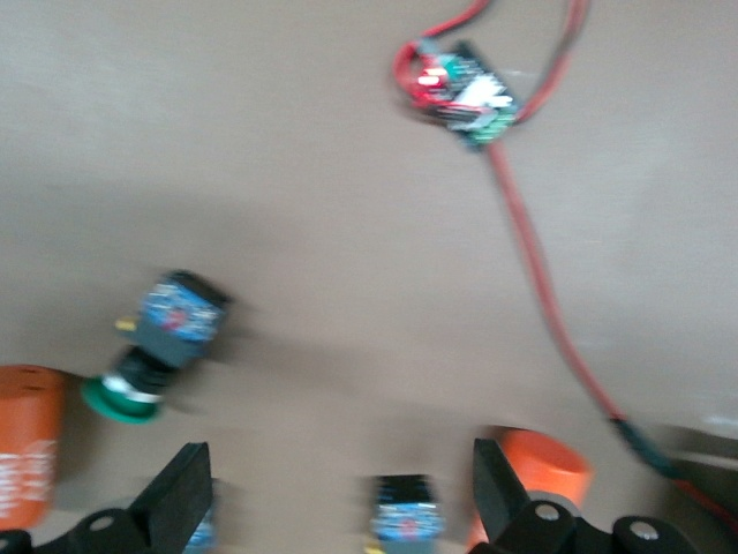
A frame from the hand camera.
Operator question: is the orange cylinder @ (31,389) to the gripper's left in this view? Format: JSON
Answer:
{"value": true}
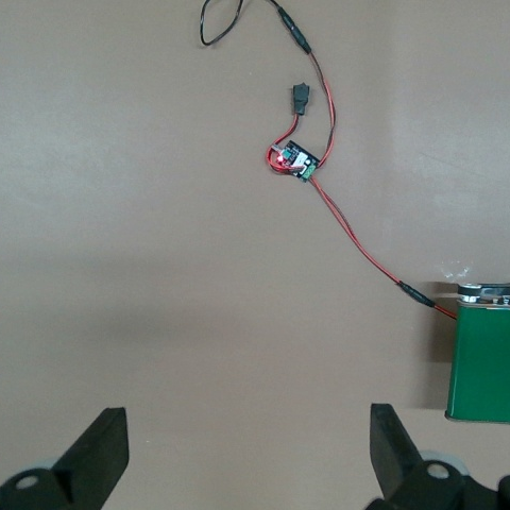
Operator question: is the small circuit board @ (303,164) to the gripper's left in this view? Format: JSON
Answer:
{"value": false}
